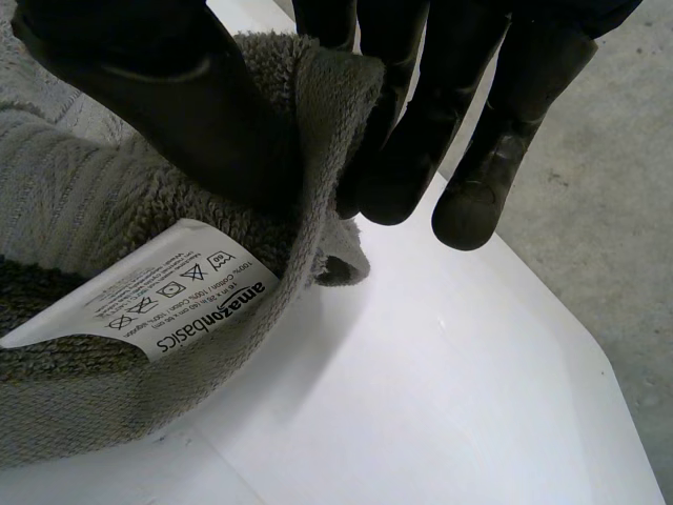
Question: Which is nearest the camera out of pixel (x=370, y=303) and pixel (x=650, y=486)?
a) pixel (x=370, y=303)
b) pixel (x=650, y=486)
Answer: a)

Question: In three-dimensional space, how far apart are pixel (x=621, y=343) and pixel (x=203, y=421)?
a) 39.1 centimetres
b) 64.7 centimetres
Answer: b)

Question: Check if pixel (x=387, y=404) is closer to camera than pixel (x=203, y=421).
a) Yes
b) No
Answer: b)

Question: distance pixel (x=387, y=404) and pixel (x=370, y=303)
a) 6.0 centimetres
b) 12.0 centimetres
Answer: a)

Question: What's the as-the-crow-flies distance from pixel (x=650, y=486) to pixel (x=80, y=469)?
a) 46.3 centimetres
b) 31.3 centimetres
Answer: a)

